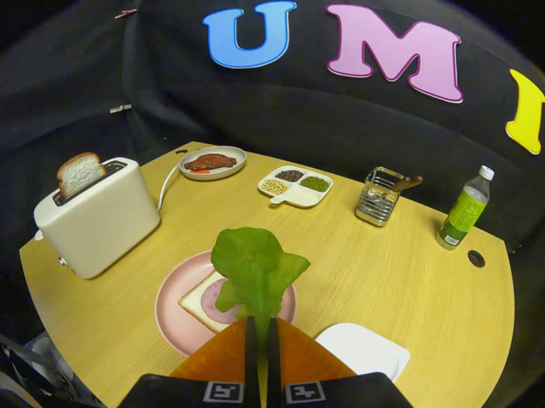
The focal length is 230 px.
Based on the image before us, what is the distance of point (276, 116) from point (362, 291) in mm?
605

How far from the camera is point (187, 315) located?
271 millimetres

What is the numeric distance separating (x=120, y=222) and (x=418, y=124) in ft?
2.343

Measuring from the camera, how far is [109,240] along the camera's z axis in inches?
13.42

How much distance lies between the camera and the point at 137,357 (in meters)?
0.216

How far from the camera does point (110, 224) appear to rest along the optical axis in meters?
0.336

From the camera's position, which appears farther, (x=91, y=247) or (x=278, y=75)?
(x=278, y=75)

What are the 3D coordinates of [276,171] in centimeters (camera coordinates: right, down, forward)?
(1.2, -10.1, 62.1)

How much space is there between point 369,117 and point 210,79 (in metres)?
0.543

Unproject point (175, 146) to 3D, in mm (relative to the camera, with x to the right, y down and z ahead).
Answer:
(-444, -319, 996)

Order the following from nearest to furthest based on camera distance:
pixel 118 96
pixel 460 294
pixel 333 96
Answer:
pixel 460 294 → pixel 333 96 → pixel 118 96

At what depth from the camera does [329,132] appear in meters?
0.633

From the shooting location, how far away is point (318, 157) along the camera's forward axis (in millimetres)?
703

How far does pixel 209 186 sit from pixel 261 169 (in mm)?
165

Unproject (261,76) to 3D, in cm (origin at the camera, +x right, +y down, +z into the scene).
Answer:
(-3.1, -44.8, 61.1)

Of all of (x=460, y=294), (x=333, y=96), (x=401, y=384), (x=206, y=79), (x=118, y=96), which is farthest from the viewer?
(x=118, y=96)

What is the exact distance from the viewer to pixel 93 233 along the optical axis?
30.7cm

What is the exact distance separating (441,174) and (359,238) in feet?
1.197

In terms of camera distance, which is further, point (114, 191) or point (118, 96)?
point (118, 96)

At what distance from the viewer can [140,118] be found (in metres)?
0.905

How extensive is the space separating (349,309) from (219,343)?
0.261 meters

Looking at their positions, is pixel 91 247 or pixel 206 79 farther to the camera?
pixel 206 79

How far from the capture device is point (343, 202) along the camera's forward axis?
0.523 metres
